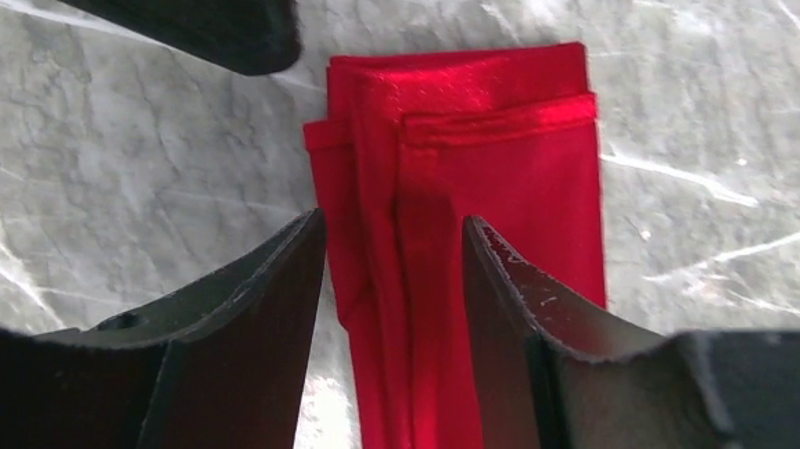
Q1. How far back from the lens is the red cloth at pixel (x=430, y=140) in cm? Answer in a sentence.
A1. Seen from the camera, the red cloth lies at a depth of 15.0 centimetres.

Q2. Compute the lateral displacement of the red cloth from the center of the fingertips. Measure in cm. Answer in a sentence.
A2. I need to move sideways to line up with the red cloth, and the move is 1.0 centimetres to the right.

